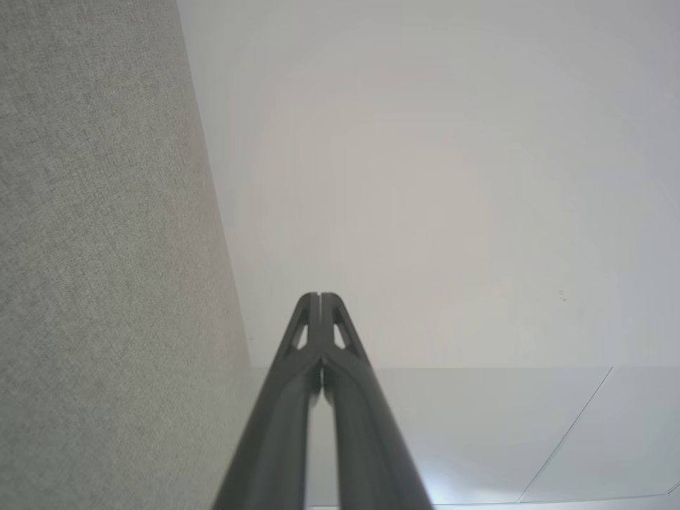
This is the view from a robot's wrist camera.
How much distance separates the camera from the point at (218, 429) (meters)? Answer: 0.382 meters
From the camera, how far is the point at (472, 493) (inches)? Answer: 40.8 inches
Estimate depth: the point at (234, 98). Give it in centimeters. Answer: 49.9 centimeters
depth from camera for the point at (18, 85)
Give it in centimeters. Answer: 13.3 centimeters
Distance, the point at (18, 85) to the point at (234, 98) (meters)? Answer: 0.400 meters
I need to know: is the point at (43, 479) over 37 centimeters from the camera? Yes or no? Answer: No
